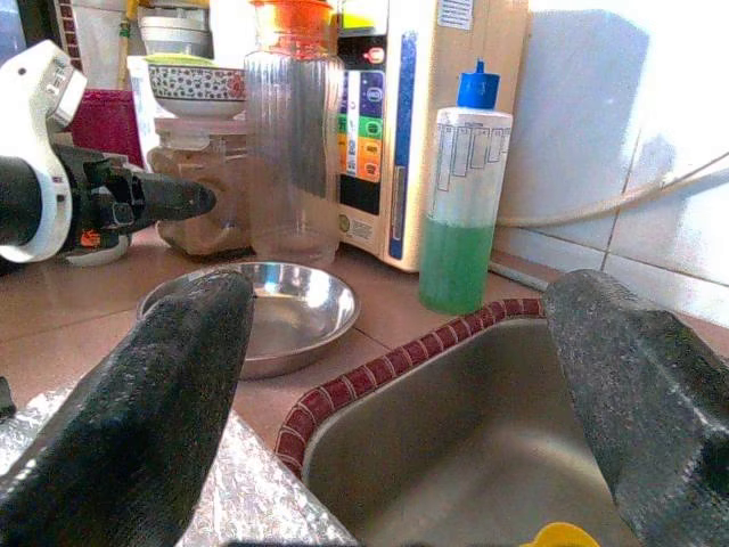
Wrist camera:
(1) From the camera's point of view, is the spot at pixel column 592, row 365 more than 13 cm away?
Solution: No.
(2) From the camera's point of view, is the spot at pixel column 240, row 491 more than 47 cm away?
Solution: No.
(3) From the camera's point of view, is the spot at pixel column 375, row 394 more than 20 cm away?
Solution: Yes.
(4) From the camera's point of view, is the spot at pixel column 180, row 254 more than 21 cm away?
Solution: Yes.
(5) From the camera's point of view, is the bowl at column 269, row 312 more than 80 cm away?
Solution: No.
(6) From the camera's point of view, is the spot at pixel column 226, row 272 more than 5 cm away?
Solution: Yes.
